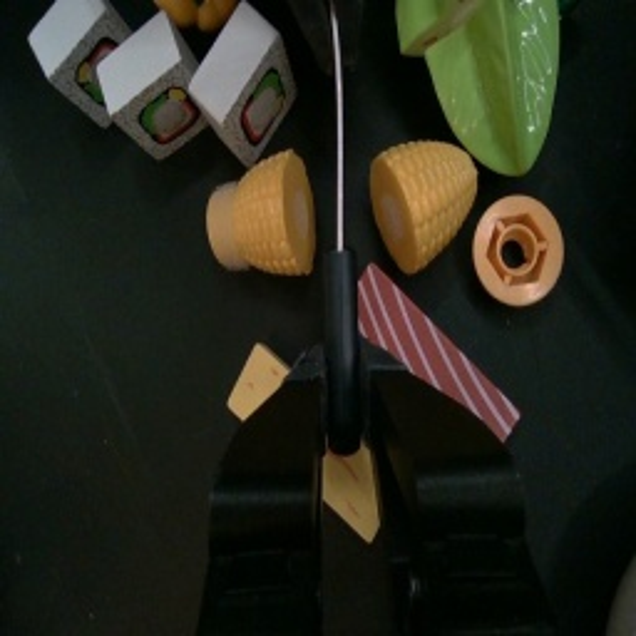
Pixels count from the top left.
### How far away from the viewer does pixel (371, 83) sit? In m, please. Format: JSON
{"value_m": 0.195}

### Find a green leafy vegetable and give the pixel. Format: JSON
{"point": [510, 75]}

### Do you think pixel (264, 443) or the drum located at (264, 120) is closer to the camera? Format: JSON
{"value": null}

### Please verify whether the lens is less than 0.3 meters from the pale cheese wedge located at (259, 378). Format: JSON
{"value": true}

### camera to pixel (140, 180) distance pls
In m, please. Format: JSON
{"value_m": 0.213}

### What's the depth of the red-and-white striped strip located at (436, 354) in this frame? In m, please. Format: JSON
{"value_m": 0.165}

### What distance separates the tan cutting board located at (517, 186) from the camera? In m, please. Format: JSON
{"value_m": null}

